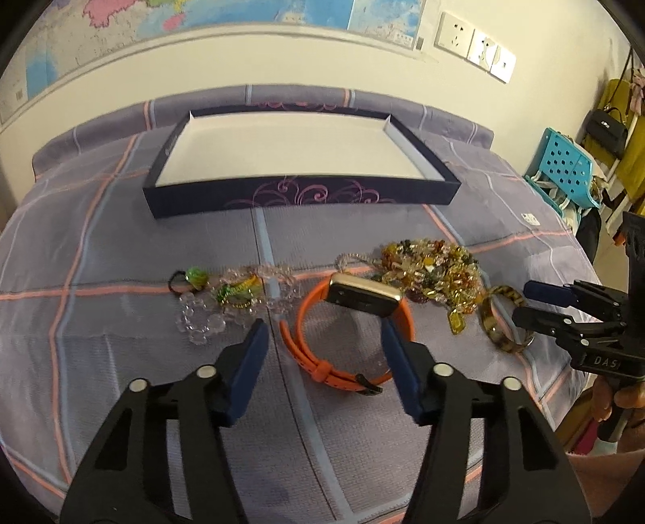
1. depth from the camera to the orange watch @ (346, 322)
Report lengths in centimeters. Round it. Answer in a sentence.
It's about 14 cm away.
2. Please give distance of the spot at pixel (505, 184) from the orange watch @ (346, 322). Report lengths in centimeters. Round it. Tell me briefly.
Just about 38 cm.
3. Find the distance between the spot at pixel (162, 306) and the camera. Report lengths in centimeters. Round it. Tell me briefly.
About 13 cm.
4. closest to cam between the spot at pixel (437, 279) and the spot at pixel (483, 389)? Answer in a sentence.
The spot at pixel (483, 389) sits closer.
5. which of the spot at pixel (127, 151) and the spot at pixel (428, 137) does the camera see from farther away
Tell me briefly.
The spot at pixel (428, 137), by depth.
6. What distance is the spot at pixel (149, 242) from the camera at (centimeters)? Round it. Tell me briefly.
Looks like 15 cm.
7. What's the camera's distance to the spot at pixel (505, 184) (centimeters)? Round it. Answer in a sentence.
It's 33 cm away.
